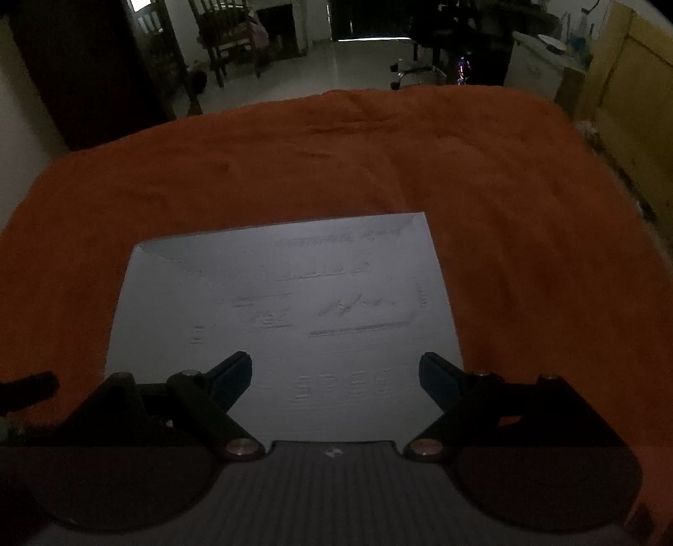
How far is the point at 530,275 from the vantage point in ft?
1.378

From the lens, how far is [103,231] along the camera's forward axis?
555 millimetres

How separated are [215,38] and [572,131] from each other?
266.9cm

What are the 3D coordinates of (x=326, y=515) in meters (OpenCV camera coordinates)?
(-0.002, 0.035, 0.039)

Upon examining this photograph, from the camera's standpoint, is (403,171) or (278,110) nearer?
(403,171)

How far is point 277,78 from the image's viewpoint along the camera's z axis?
1947 millimetres

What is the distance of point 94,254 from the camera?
1.712 ft

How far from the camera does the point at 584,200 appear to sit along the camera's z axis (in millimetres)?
490

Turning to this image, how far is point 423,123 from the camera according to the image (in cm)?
63.9

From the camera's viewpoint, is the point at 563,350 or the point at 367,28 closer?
the point at 563,350

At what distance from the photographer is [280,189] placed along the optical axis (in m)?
0.560

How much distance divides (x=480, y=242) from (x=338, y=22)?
3167mm

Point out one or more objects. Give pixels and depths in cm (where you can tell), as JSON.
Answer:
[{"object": "office chair", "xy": [436, 55], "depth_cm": 156.4}, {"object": "orange cloth", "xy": [525, 209], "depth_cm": 48.5}, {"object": "wooden chair", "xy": [229, 38], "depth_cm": 185.2}, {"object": "yellowish cabinet", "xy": [631, 105]}]

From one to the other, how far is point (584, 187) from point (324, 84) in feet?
6.093

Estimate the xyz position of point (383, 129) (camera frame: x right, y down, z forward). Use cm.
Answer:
(9.7, -35.9, 63.6)

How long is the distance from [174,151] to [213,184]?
242 mm

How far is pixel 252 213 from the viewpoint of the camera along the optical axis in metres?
0.535

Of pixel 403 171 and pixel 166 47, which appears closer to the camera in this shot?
pixel 403 171
